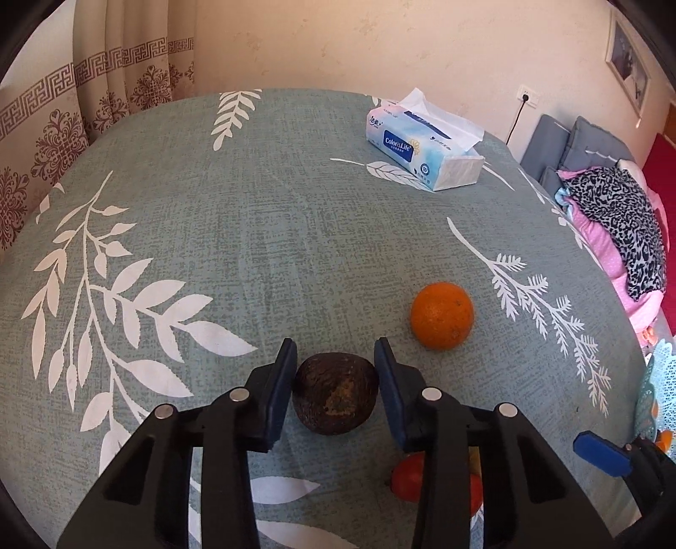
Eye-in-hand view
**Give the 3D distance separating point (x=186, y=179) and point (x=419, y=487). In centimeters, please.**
28.3 centimeters

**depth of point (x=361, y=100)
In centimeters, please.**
34.1 centimeters

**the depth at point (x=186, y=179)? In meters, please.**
0.204 meters

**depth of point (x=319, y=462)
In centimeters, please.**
10.3 centimeters

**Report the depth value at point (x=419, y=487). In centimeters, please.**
8.1 centimeters

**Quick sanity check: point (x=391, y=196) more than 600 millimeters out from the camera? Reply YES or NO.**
NO

